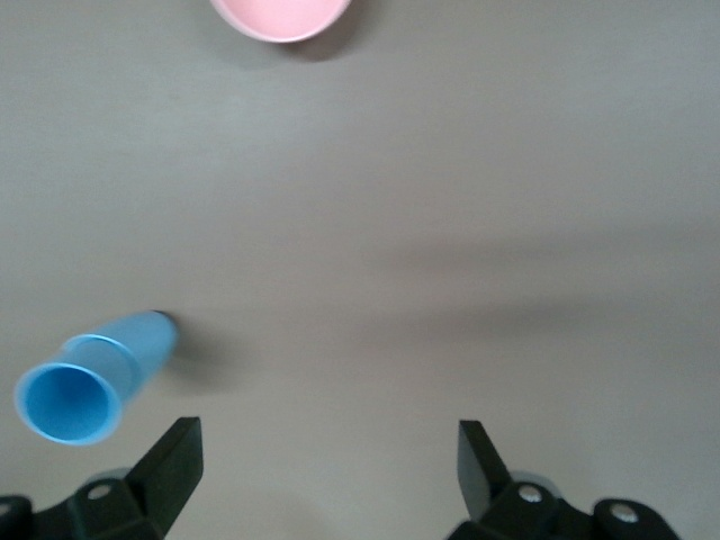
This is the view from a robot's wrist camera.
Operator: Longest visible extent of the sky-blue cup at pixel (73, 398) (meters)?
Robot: 0.171 meters
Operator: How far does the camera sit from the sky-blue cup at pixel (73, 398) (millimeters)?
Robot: 397 millimeters
